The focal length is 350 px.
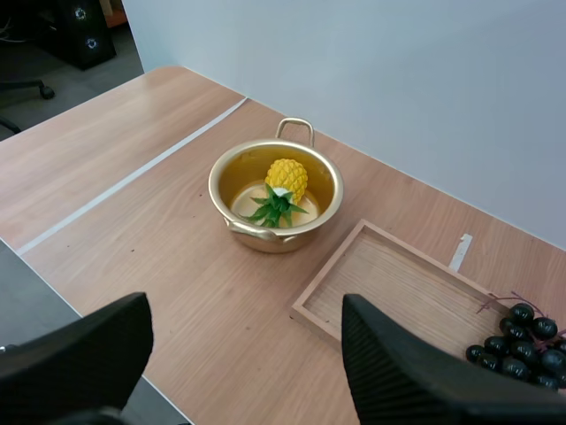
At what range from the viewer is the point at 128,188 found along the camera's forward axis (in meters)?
0.50

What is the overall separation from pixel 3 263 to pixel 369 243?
1314 millimetres

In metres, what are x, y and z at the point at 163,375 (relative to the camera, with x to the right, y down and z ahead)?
(-0.123, 0.161, 0.343)

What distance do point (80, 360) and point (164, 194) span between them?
0.44 metres

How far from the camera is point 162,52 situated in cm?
72.8

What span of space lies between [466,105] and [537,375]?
310mm

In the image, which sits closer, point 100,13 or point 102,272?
point 102,272

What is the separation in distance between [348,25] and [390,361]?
18.98 inches

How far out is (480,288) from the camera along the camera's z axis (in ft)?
1.32

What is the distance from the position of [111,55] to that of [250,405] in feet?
7.21

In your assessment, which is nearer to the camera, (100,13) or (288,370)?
(288,370)

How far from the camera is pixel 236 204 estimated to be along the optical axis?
0.48 m

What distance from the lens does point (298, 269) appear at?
431 millimetres

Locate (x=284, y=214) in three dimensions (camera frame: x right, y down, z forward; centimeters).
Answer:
(-0.2, -0.1, 44.0)

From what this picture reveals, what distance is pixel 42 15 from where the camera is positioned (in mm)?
1790

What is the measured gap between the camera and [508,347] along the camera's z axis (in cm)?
34.2

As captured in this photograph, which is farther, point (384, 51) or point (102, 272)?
point (384, 51)

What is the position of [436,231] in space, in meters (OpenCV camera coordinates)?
(0.212, 0.023, 0.483)

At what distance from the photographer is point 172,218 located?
47.1 centimetres

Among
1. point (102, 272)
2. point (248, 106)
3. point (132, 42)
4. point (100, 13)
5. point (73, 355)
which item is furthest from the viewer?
point (132, 42)

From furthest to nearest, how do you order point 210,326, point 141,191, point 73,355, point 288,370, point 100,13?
point 100,13 → point 141,191 → point 210,326 → point 288,370 → point 73,355

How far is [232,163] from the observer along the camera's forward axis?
45.8 cm

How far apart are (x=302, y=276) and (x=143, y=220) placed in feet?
0.75
